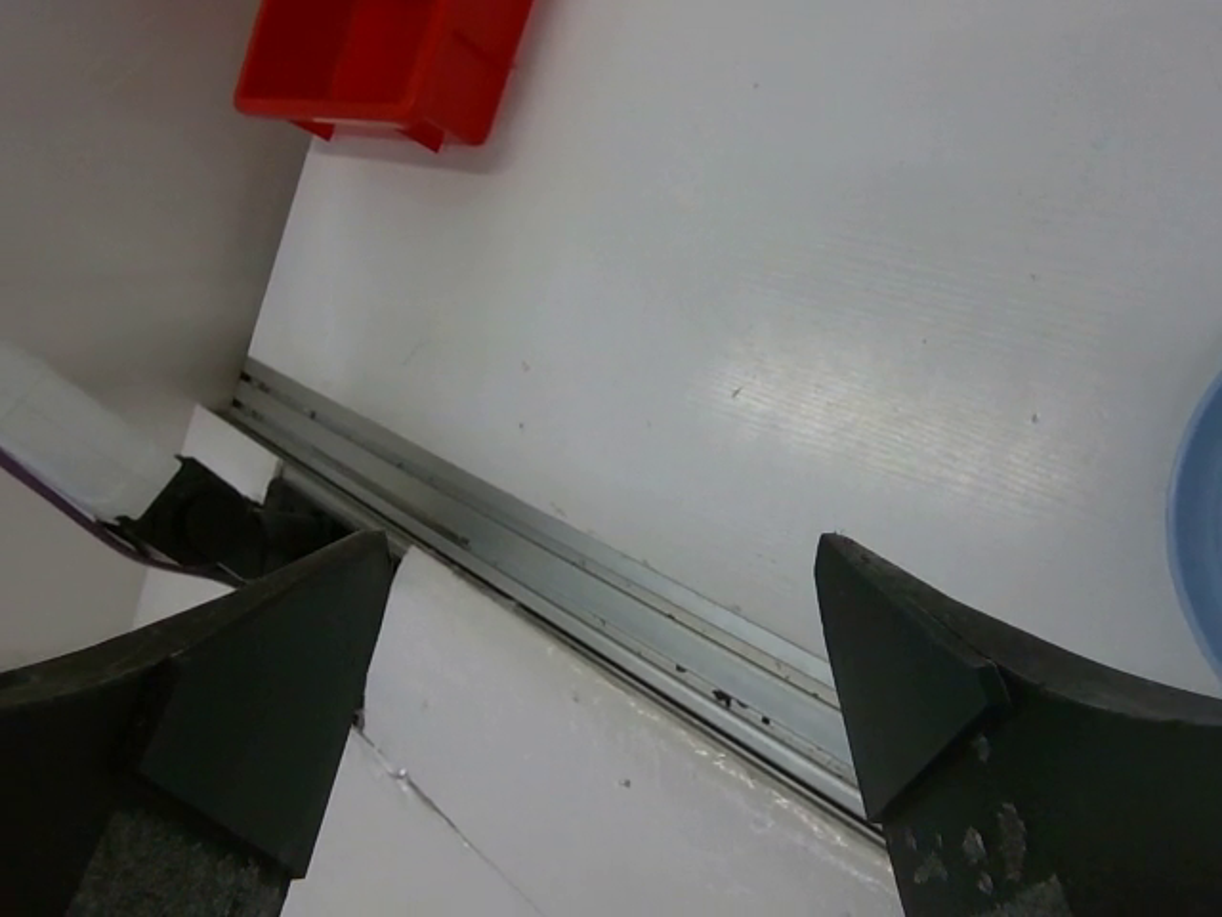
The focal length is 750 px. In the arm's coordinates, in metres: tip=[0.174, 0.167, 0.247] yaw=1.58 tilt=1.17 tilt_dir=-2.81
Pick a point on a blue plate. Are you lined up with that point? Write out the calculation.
Blue plate: pixel (1194, 511)
Going straight down, the gripper lands at: (937, 576)
Offset right in the image ≈ 0.094 m
Offset up in the image ≈ 0.020 m
Image right, in the arm's axes = (cos(yaw), sin(yaw)) = (cos(1.58), sin(1.58)) = (-0.009, 1.000)
Image up, in the arm's axes = (-sin(yaw), cos(yaw)) = (-1.000, -0.009)
Move = offset right * image right + offset up * image up = 0.094 * (-0.009, 1.000) + 0.020 * (-1.000, -0.009) = (-0.021, 0.094) m
Goal = tip + move = (0.174, 0.167) + (-0.021, 0.094) = (0.153, 0.261) m
Distance to move = sqrt((-0.021)^2 + 0.094^2) = 0.096 m
Lined up (within 0.02 m)? 0.096 >= 0.02, so no
